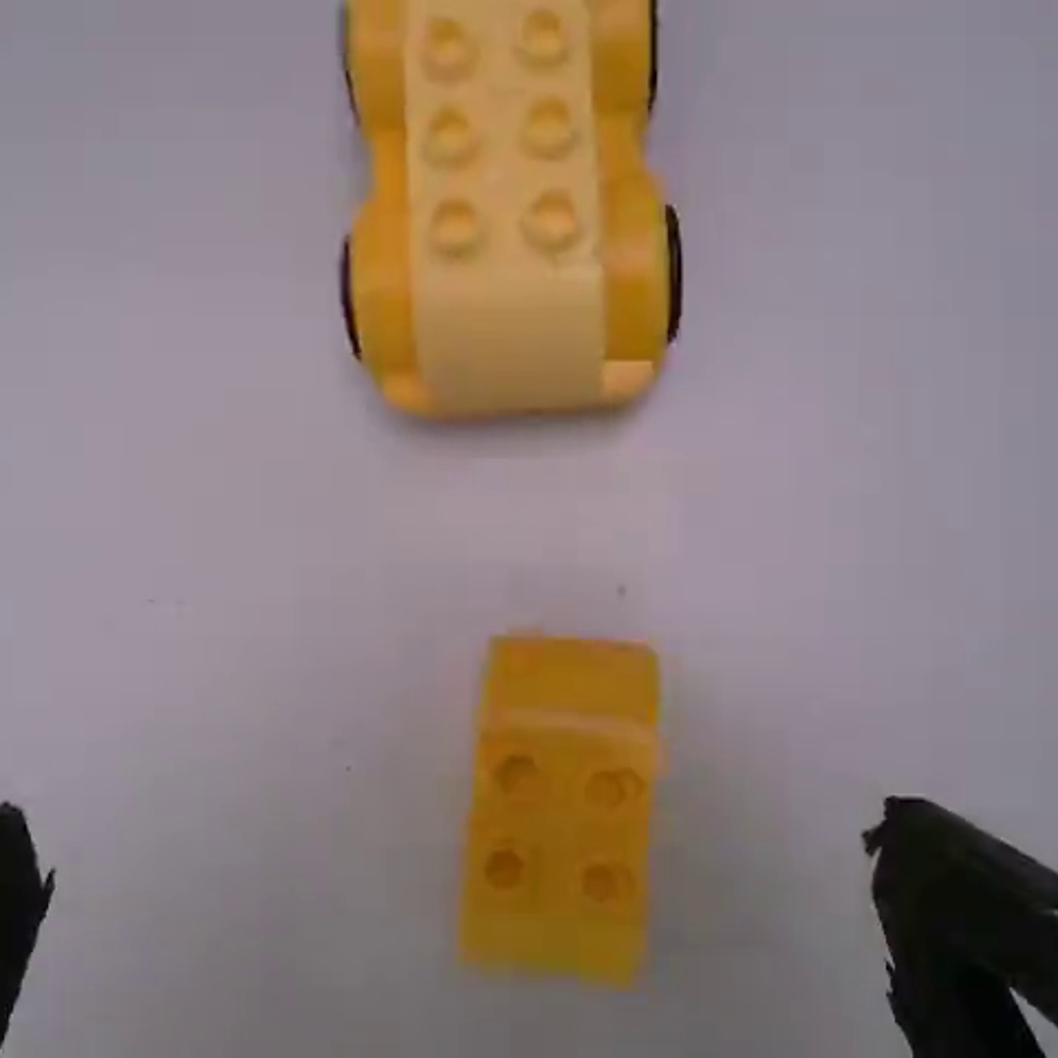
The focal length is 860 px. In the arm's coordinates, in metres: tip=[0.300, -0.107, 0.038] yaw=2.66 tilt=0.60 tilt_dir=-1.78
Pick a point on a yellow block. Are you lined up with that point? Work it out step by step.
Yellow block: pixel (565, 743)
Spot straight below the gripper: (514, 775)
Error right in the picture ≈ 0.009 m
Error up in the picture ≈ 0.005 m
Picture right, in the arm's axes = (cos(yaw), sin(yaw)) = (cos(2.66), sin(2.66)) = (-0.886, 0.463)
Picture up, in the arm's axes = (-sin(yaw), cos(yaw)) = (-0.463, -0.886)
Move = error right × picture right + error up × picture up = 0.009 × (-0.886, 0.463) + 0.005 × (-0.463, -0.886) = (-0.010, 0.000) m
Target = tip + move = (0.300, -0.107) + (-0.010, 0.000) = (0.290, -0.107) m
Length of the move = √((-0.010)² + 0.000²) = 0.010 m
Lined up (within 0.02 m)? 0.010 < 0.02, so yes
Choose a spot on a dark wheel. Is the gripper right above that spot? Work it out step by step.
Dark wheel: pixel (673, 225)
Spot straight below the gripper: (514, 775)
Error right in the picture ≈ 0.030 m
Error up in the picture ≈ 0.094 m
Picture right, in the arm's axes = (cos(yaw), sin(yaw)) = (cos(2.66), sin(2.66)) = (-0.886, 0.463)
Picture up, in the arm's axes = (-sin(yaw), cos(yaw)) = (-0.463, -0.886)
Move = error right × picture right + error up × picture up = 0.030 × (-0.886, 0.463) + 0.094 × (-0.463, -0.886) = (-0.070, -0.069) m
Target = tip + move = (0.300, -0.107) + (-0.070, -0.069) = (0.230, -0.176) m
Length of the move = √((-0.070)² + (-0.069)²) = 0.098 m
Lined up (within 0.02 m)? 0.098 ≥ 0.02, so no
